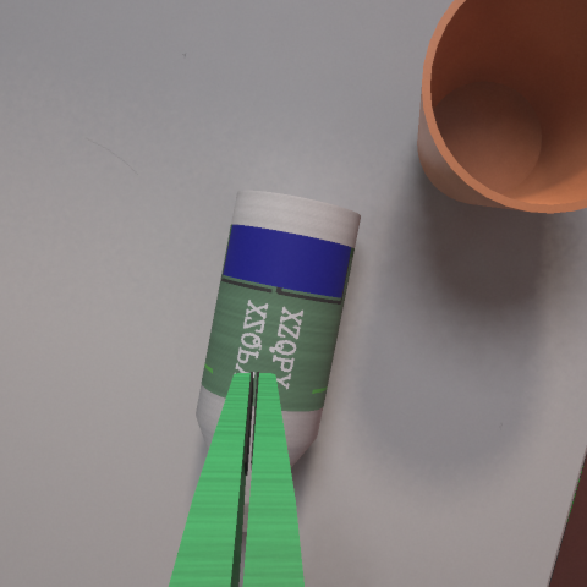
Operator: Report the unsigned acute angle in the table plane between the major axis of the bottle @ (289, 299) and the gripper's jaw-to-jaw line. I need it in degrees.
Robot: Approximately 80°
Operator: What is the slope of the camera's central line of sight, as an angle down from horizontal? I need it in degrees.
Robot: Approximately 87°
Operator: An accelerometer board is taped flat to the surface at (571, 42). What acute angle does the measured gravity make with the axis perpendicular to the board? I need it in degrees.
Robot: Approximately 81°
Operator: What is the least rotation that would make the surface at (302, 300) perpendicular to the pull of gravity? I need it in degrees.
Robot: Approximately 21°
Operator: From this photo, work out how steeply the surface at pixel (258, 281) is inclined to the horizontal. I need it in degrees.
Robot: Approximately 18°
